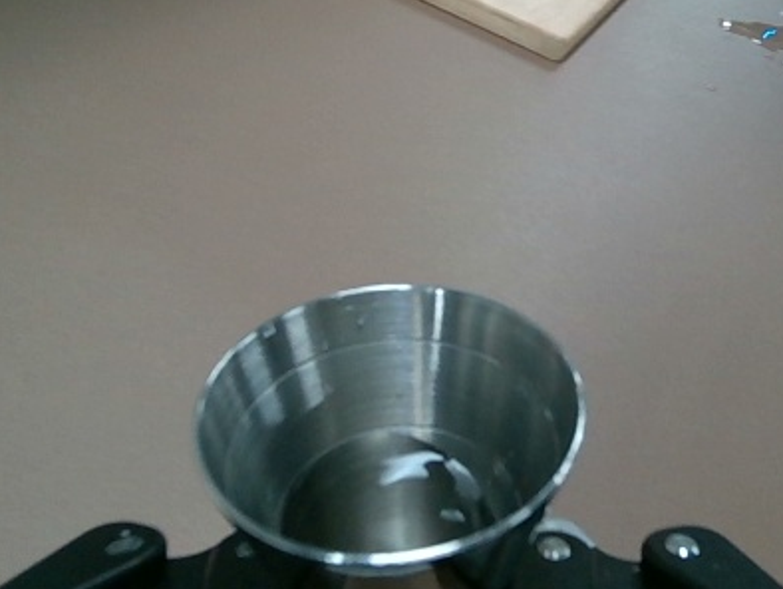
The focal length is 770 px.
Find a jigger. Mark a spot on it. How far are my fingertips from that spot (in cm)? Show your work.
Where the fingertips would meet: at (417, 487), depth ≈ 16.4 cm
Jigger: at (390, 430), depth ≈ 11.9 cm
Forward = object depth − fingertip depth = 11.9 − 16.4 = -4.5 cm
Right of the fingertips ≈ -0.1 cm
Down from the fingertips ≈ -2.6 cm
Total distance = √(forward² + right² + down²) = √((-4.5)² + (-0.1)² + (-2.6)²) = 5.2 cm
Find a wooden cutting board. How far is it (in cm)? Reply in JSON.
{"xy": [545, 16], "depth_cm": 49.1}
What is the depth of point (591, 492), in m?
0.264
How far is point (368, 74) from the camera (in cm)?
42.5
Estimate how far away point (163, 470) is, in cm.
23.6
